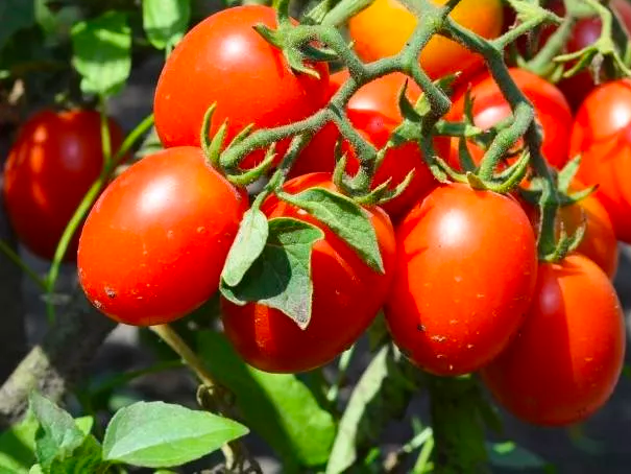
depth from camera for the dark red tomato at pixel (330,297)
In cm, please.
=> 54.9
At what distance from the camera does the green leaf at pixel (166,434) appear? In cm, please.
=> 56.0
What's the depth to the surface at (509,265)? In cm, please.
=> 57.4
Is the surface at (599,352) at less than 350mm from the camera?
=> No
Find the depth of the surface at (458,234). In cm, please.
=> 56.8
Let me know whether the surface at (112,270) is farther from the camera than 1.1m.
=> No
